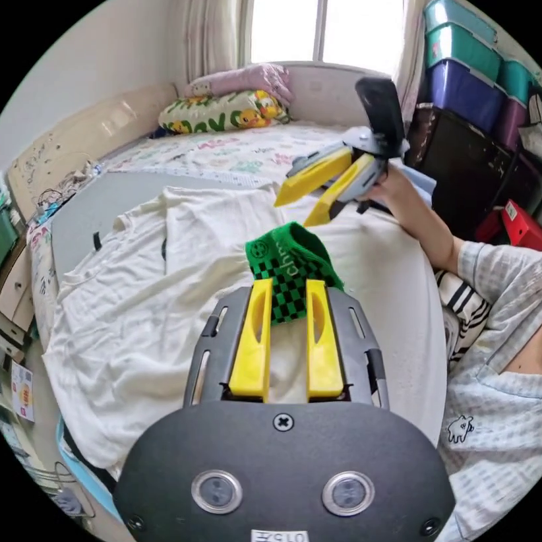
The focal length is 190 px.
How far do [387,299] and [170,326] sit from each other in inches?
16.30

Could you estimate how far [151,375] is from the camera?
0.252 metres

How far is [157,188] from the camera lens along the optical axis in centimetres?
68.9

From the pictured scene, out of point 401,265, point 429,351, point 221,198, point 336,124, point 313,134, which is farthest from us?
point 336,124

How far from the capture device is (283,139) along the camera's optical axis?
1.110 metres

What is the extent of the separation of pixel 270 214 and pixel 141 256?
0.362 m

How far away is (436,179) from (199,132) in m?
2.288

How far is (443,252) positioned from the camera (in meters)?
0.394

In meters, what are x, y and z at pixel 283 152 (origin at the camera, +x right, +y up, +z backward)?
(0.058, 0.652, -0.901)

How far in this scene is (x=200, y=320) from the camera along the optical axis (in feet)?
0.985

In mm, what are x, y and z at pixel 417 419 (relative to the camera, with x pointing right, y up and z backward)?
(226, -239, -173)

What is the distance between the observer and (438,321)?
0.282 m

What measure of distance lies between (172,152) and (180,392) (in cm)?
154.2

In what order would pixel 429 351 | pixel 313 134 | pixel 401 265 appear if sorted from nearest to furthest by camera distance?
pixel 429 351, pixel 401 265, pixel 313 134

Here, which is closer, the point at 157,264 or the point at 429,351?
the point at 429,351

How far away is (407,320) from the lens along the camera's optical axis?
0.921 ft

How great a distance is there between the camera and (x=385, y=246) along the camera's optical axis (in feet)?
1.311

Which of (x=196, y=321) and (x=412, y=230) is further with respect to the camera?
(x=412, y=230)

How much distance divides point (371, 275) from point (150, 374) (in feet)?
1.516

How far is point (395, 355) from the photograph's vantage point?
9.62 inches

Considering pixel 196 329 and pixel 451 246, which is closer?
pixel 196 329

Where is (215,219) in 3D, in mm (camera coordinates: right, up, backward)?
(-149, 135, -472)

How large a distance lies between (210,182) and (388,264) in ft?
2.195
